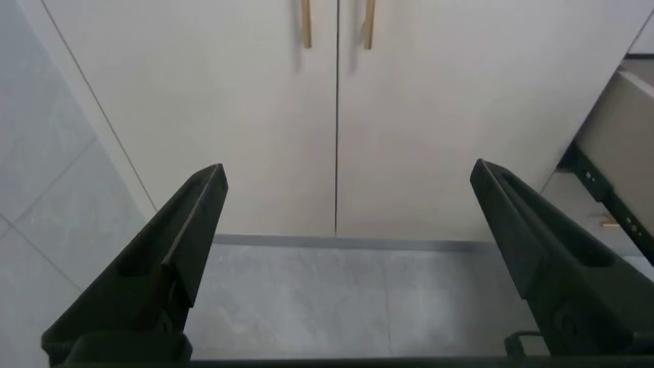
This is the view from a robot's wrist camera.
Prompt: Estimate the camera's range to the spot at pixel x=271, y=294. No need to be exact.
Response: 81 centimeters.

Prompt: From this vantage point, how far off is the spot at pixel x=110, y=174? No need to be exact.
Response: 63 centimeters.

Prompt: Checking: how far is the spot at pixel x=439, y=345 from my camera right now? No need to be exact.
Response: 73 centimeters.

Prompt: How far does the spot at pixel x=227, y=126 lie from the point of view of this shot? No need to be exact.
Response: 56 centimeters.

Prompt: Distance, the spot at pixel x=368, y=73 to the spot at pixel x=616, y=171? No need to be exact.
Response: 40 centimeters.

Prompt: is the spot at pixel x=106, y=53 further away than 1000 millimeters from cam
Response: No.

